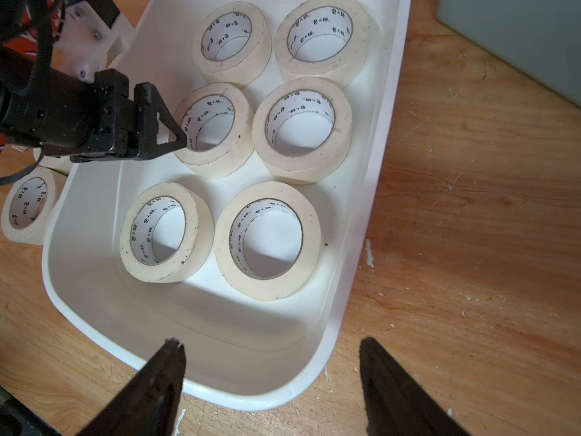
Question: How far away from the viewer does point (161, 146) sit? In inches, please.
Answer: 10.1 inches

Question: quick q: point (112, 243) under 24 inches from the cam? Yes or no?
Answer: Yes

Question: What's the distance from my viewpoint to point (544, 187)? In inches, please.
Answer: 10.0 inches

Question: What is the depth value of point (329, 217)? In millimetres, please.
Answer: 282 millimetres

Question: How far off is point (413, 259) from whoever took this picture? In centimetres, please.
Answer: 26.0 centimetres

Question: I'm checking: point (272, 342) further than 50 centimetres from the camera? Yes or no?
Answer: No

